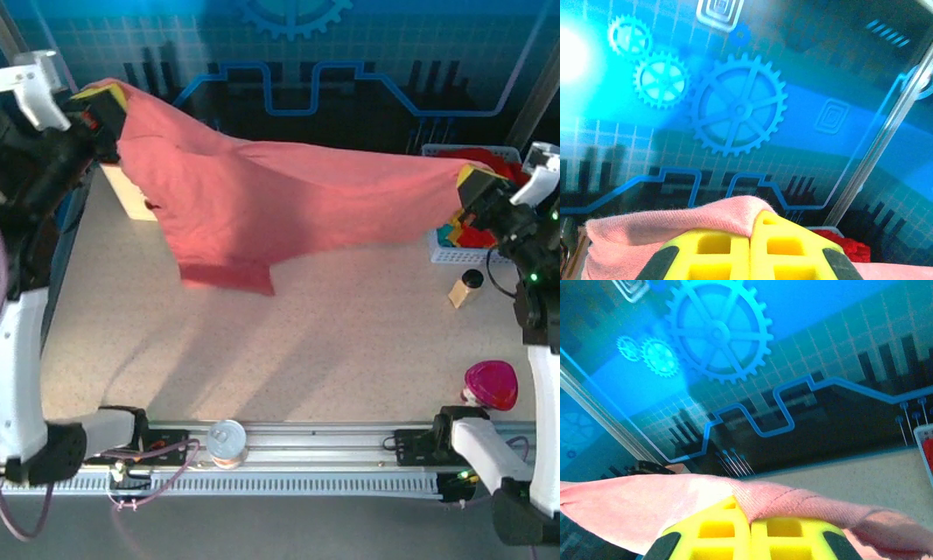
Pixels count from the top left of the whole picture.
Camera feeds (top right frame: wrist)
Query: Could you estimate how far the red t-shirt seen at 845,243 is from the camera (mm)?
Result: 841
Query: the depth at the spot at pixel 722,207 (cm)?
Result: 8.3
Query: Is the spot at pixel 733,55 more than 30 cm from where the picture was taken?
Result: yep
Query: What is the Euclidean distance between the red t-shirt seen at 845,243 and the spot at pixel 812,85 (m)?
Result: 0.603
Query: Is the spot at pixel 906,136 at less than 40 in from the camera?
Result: yep
